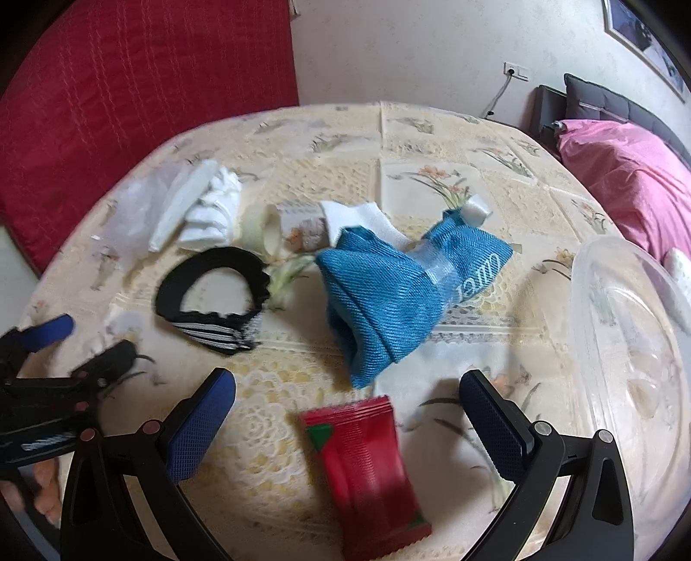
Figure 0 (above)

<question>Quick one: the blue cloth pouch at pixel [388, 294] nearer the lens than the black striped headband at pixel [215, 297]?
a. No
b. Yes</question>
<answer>b. Yes</answer>
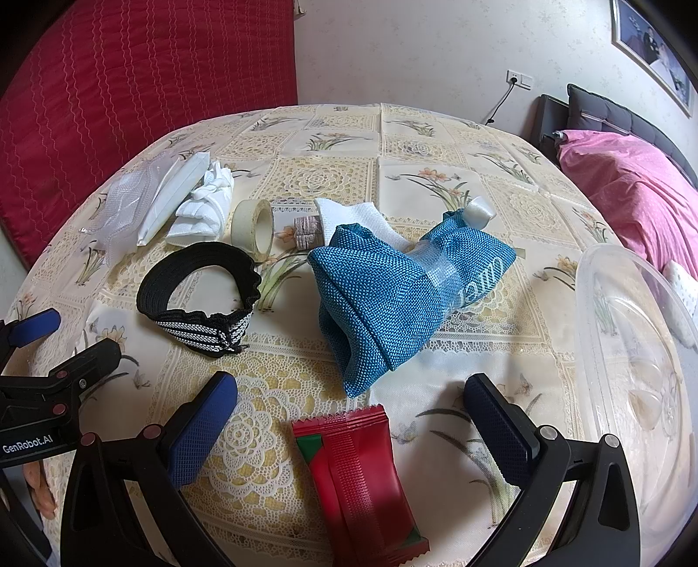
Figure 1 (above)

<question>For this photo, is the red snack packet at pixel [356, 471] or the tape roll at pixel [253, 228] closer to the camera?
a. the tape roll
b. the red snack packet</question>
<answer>b. the red snack packet</answer>
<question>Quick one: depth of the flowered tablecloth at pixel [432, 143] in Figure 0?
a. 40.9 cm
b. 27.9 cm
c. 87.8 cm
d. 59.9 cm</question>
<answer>b. 27.9 cm</answer>
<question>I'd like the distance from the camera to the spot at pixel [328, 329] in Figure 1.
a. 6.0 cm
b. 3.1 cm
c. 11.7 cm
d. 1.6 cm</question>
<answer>c. 11.7 cm</answer>
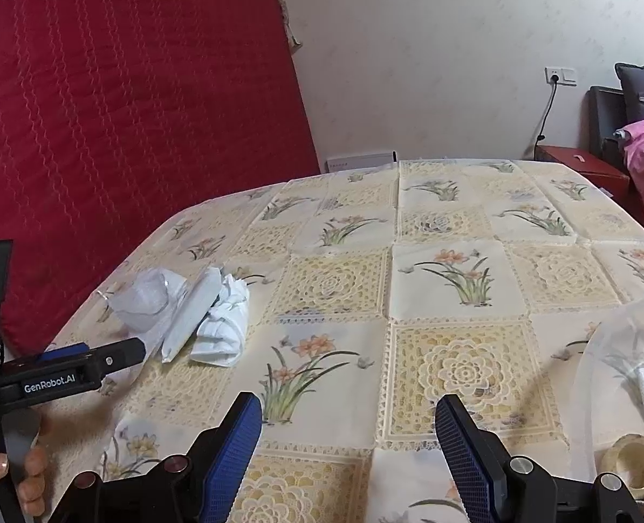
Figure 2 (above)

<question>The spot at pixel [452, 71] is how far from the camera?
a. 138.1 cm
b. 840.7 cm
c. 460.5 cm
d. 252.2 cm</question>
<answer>a. 138.1 cm</answer>
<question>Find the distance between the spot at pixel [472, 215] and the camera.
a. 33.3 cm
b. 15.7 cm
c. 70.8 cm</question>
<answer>a. 33.3 cm</answer>
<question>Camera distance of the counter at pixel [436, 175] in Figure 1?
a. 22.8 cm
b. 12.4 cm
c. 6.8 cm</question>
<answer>a. 22.8 cm</answer>
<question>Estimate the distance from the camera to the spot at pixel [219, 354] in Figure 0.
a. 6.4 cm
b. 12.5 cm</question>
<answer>b. 12.5 cm</answer>
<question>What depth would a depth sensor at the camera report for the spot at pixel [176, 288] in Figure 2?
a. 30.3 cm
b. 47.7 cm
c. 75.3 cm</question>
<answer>a. 30.3 cm</answer>
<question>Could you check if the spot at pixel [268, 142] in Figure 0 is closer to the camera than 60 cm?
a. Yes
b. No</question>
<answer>a. Yes</answer>
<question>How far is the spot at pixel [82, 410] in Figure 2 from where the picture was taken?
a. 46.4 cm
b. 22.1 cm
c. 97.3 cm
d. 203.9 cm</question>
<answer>b. 22.1 cm</answer>
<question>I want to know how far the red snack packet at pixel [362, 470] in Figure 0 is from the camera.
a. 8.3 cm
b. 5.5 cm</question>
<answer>a. 8.3 cm</answer>
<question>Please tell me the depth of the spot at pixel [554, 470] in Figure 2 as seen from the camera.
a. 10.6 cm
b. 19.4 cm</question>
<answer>a. 10.6 cm</answer>
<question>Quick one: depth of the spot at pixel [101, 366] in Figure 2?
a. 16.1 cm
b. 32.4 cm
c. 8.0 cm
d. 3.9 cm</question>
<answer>a. 16.1 cm</answer>
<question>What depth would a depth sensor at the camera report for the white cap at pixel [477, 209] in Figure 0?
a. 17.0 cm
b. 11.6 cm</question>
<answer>b. 11.6 cm</answer>
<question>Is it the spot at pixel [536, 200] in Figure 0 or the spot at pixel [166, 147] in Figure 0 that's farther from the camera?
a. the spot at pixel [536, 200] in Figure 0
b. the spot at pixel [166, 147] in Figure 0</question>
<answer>b. the spot at pixel [166, 147] in Figure 0</answer>
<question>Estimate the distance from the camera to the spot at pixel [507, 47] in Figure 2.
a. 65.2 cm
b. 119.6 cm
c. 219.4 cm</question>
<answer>b. 119.6 cm</answer>
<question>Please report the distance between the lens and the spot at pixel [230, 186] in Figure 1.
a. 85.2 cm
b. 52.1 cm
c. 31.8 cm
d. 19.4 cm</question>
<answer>d. 19.4 cm</answer>
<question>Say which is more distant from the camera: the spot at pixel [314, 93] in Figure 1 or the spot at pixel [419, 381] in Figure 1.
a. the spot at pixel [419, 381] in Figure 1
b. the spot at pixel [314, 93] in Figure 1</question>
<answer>b. the spot at pixel [314, 93] in Figure 1</answer>
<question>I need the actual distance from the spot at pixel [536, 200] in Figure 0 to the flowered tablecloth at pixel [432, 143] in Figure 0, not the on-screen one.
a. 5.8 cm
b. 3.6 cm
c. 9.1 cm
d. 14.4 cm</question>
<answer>d. 14.4 cm</answer>
